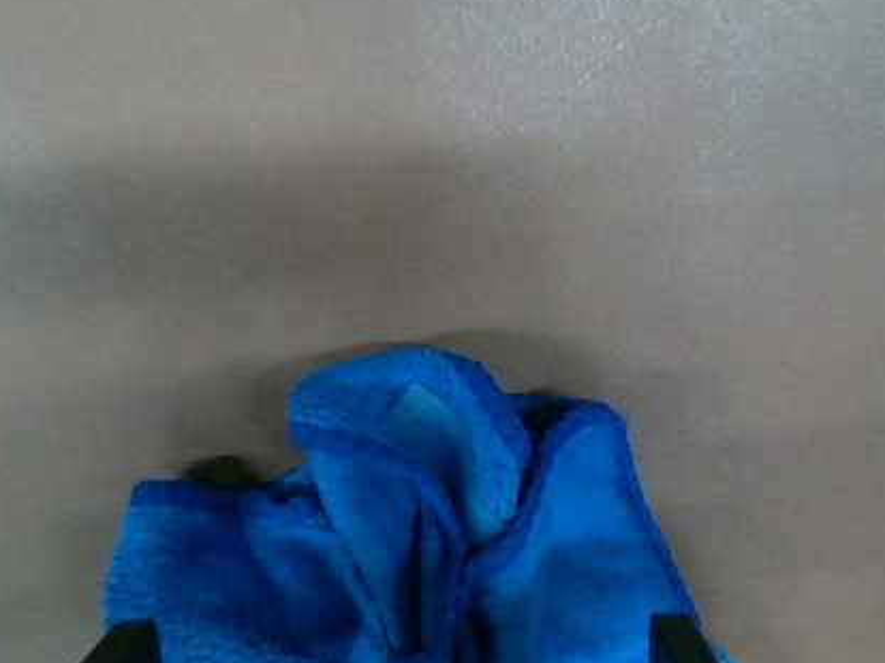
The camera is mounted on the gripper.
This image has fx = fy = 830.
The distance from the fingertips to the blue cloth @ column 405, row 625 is 1.2 centimetres.
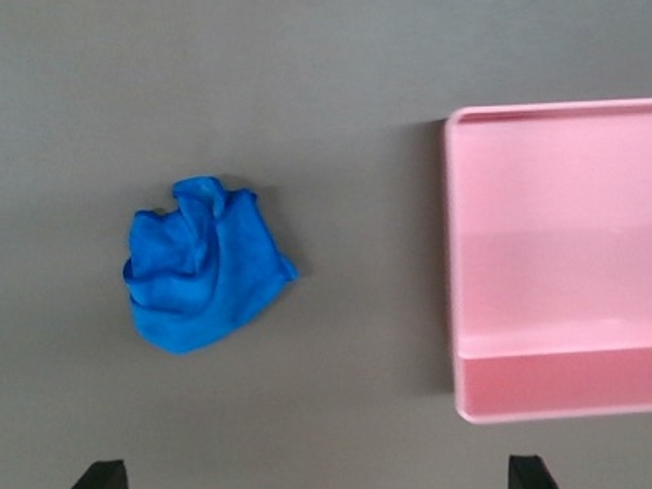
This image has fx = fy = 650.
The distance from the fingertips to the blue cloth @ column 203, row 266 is 40.7 centimetres.
